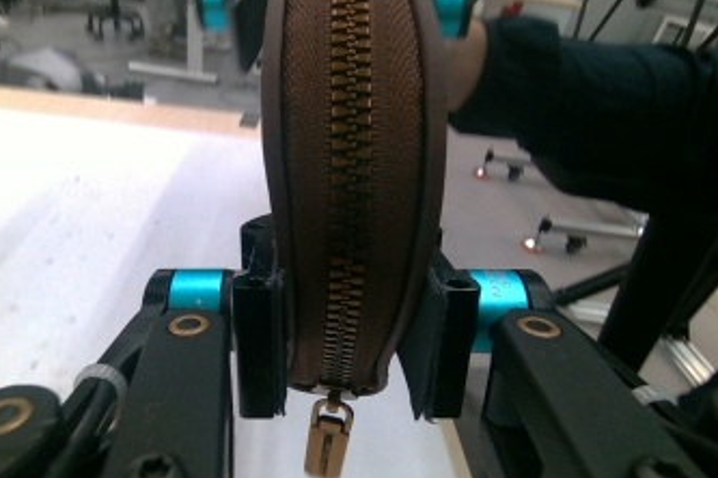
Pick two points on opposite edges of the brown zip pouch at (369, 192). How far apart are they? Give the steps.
True span ≈ 2.7 cm
Endpoints: (270, 192), (440, 192)
Span in pixels = 440 - 270 = 170 px
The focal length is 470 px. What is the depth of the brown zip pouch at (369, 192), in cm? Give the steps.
Depth = focal length × true span / span in pixels = 470 × 2.7 / 170 = 7.5 cm
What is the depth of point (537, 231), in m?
1.72
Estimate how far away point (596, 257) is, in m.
1.72
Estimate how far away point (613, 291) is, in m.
1.51
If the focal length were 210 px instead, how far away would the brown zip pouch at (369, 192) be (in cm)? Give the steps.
Depth = focal length × true span / span in pixels = 210 × 2.7 / 170 = 3.3 cm
